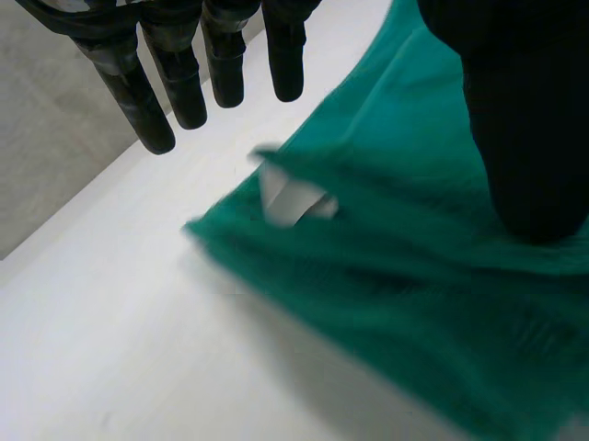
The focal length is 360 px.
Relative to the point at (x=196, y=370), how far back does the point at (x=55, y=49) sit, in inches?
12.7
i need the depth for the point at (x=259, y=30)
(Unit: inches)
29.5
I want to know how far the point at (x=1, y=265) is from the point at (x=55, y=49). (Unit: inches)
13.1
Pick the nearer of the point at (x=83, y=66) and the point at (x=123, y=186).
point at (x=123, y=186)
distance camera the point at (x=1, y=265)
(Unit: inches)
20.0
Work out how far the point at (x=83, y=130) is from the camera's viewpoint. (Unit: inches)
23.0
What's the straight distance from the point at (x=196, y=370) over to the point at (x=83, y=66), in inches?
22.1
